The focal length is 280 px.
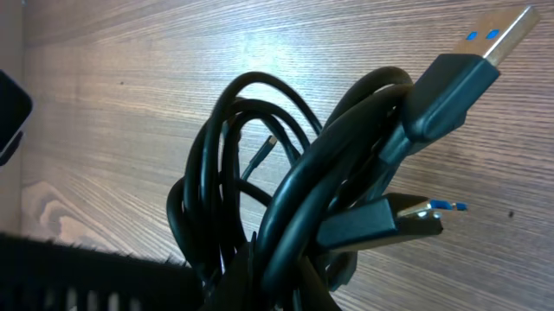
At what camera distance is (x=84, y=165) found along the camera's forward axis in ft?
1.576

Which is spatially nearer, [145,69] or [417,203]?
[417,203]

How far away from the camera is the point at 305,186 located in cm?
6.3

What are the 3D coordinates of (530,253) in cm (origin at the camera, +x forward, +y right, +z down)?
(17.6, 16.2, 6.3)

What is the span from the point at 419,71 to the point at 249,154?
169 mm

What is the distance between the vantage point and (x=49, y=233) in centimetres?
56.8

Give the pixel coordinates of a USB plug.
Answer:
(489, 39)

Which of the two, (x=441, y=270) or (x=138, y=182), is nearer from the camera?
(x=441, y=270)

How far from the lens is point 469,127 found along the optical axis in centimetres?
19.1

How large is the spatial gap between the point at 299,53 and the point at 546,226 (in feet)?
0.712

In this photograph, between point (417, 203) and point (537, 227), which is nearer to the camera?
point (417, 203)

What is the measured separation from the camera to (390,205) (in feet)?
0.221

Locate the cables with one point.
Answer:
[286, 173]

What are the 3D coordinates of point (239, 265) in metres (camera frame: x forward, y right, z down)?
(0.075, -0.009, 0.030)

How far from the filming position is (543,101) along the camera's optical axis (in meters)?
0.171

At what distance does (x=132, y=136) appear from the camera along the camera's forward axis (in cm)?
40.1

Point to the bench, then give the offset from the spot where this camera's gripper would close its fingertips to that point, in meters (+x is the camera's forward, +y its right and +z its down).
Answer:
(113, 78), offset (0.328, -0.243, -0.151)

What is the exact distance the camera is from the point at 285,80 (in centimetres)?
26.6

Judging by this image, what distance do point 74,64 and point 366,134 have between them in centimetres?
58.7

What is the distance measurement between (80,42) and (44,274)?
0.541 m
